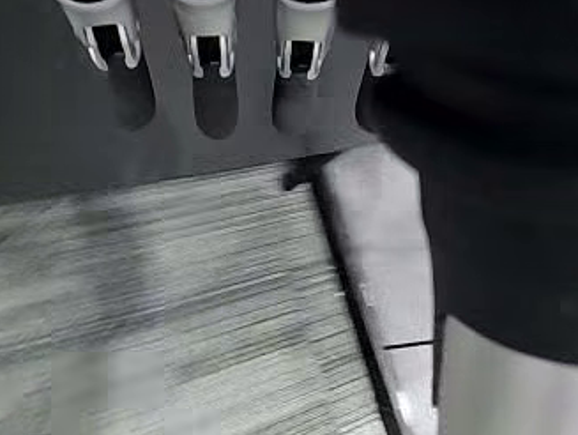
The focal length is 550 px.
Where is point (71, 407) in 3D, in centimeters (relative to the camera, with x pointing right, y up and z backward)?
(-23.0, -20.1, -57.8)

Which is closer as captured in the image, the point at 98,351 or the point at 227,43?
the point at 227,43

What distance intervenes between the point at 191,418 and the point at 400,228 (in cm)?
32.9

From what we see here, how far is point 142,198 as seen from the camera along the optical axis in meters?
0.679

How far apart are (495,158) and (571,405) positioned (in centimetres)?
3.9

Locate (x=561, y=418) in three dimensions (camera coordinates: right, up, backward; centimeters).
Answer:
(3.8, -2.8, -7.7)

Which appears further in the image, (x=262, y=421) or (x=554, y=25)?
(x=262, y=421)

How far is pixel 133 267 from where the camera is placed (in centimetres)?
65.1

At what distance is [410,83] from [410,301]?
0.616 meters

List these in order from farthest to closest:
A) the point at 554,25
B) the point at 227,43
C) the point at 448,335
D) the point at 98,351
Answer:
the point at 98,351
the point at 227,43
the point at 448,335
the point at 554,25

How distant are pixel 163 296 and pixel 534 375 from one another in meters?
0.614

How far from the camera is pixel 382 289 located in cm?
70.4

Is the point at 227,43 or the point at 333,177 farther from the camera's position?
the point at 333,177

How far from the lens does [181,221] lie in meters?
0.692

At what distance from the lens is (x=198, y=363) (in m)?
0.652

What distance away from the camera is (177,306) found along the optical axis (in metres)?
0.660

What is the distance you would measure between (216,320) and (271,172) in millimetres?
220

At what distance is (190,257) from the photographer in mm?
684

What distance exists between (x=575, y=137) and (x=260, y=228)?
683 mm

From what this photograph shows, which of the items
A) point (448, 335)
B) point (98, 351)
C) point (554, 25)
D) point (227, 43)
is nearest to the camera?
point (554, 25)

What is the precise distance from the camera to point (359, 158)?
2.316 ft

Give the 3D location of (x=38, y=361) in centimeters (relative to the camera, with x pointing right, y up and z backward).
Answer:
(-26.3, -15.1, -57.5)

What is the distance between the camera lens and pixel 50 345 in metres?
0.587
